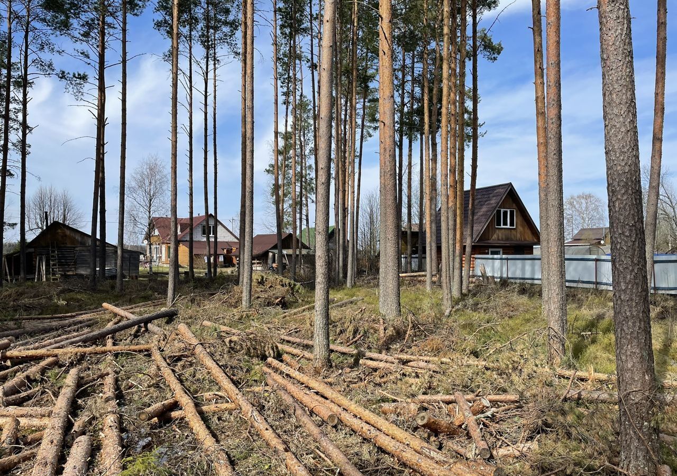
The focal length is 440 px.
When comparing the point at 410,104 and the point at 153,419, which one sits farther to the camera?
the point at 410,104

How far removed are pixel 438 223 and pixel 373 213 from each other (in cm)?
1801

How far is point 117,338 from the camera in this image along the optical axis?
10109 millimetres

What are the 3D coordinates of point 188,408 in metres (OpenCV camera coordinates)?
(-2.00, 2.26, 5.83)

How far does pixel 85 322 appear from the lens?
37.3 feet

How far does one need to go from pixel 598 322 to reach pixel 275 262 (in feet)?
106

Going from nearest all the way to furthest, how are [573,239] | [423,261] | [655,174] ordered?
1. [655,174]
2. [423,261]
3. [573,239]

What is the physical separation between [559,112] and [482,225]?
17017 millimetres

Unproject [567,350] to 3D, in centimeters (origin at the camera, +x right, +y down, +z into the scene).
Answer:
(390, 193, 746)

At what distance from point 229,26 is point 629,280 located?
21.7 meters

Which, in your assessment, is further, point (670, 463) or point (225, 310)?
point (225, 310)

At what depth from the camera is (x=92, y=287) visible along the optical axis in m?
17.8

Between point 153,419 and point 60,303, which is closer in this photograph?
point 153,419

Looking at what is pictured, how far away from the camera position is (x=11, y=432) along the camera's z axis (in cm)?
504

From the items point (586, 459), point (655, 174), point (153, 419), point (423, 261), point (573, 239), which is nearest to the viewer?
point (586, 459)

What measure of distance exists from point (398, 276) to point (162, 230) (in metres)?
50.2

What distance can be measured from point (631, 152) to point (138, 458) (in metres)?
5.72

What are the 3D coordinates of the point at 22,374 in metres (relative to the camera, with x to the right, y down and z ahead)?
(-5.21, 2.25, 7.22)

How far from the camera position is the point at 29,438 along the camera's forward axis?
504 centimetres

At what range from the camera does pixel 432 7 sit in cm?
1540

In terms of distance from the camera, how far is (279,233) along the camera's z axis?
20.2 m

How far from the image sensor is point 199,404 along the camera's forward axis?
6242mm

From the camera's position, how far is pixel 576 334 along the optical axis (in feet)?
28.9
